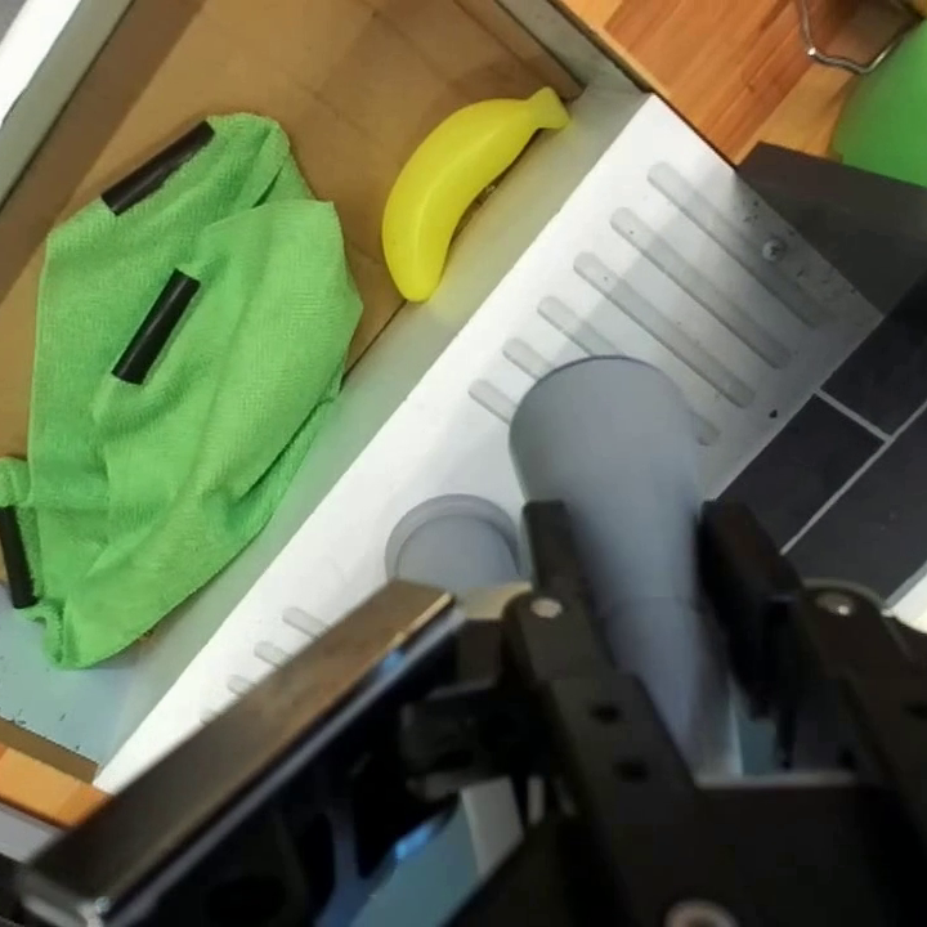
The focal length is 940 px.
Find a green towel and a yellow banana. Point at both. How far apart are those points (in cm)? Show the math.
Green towel: pixel (192, 398), depth ≈ 37.1 cm
Yellow banana: pixel (452, 192), depth ≈ 37.1 cm
Offset in the image plane ≈ 13.0 cm
Depth offset = 37.1 − 37.1 = 0.0 cm
Distance = √(offset in the image plane² + depth offset²) = √(13.0² + 0.0²) = 13.0 cm
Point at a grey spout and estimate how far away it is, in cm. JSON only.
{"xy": [610, 431], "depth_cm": 17.2}
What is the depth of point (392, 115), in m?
0.374
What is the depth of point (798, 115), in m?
0.303
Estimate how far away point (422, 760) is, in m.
0.117
